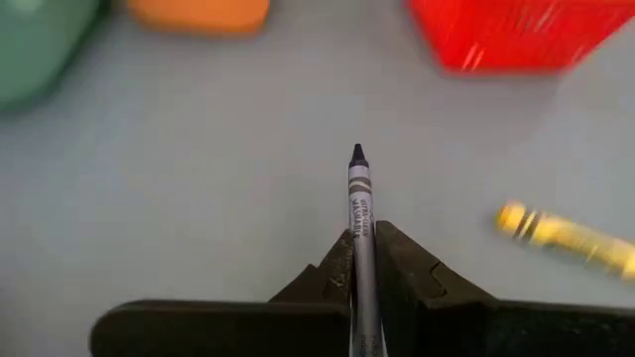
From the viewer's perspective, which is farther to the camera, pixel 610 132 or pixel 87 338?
pixel 610 132

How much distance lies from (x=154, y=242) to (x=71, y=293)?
0.095 ft

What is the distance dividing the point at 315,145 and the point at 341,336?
12.4 cm

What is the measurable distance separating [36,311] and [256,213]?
7.7 cm

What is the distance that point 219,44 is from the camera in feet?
0.65

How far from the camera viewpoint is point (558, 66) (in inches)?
8.04

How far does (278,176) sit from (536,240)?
0.366 feet

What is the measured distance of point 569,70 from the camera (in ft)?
0.70

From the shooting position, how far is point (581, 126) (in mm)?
180

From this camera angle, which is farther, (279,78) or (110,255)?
(279,78)

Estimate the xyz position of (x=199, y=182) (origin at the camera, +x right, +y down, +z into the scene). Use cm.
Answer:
(-5.1, 0.1, 13.7)

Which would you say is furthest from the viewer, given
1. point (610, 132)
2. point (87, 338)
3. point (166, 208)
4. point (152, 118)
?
point (610, 132)

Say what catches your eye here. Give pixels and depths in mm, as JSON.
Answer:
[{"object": "blue-purple crayon", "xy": [359, 223], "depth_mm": 102}]

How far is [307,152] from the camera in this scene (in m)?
0.15

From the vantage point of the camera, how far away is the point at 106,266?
0.11 m

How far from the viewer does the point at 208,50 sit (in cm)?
19.3

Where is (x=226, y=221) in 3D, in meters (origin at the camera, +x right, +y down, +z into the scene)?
(-0.037, 0.016, 0.127)

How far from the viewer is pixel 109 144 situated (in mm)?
145
